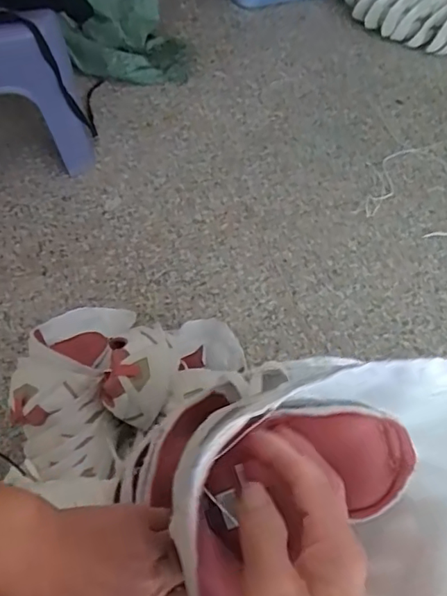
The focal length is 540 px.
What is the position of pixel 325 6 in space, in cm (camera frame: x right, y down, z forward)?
(27.6, -79.4, 146.2)

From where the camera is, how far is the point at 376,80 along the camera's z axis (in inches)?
52.86

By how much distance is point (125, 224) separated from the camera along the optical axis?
42.65 inches

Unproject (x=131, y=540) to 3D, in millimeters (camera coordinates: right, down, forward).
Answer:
(-57, 150, 333)

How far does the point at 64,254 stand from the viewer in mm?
1048

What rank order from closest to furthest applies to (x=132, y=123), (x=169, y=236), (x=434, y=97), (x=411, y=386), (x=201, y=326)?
(x=411, y=386) → (x=201, y=326) → (x=169, y=236) → (x=132, y=123) → (x=434, y=97)

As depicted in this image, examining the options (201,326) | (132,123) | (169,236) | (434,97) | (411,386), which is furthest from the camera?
(434,97)

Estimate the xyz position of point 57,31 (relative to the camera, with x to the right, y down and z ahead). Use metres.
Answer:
(-0.299, -0.481, 0.944)

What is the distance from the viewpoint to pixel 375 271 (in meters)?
1.080

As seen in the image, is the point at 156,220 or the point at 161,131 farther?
the point at 161,131

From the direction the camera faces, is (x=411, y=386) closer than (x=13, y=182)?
Yes

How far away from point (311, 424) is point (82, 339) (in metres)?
0.626

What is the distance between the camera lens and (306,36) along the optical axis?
140.7cm

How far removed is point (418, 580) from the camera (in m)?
0.305

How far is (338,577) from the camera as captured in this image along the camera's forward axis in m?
0.253

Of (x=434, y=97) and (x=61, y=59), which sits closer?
(x=61, y=59)

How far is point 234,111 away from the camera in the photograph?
4.163ft

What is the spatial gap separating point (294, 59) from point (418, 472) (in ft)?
4.167

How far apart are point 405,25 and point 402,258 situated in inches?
26.36

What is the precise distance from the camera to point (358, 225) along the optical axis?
1134 millimetres

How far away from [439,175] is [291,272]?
44.0 cm

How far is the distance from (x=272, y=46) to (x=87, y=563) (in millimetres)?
1352

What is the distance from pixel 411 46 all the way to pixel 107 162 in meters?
0.847
